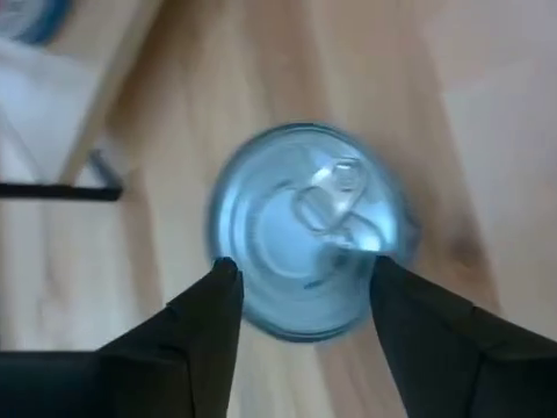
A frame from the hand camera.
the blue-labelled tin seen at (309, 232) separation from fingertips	2.0cm
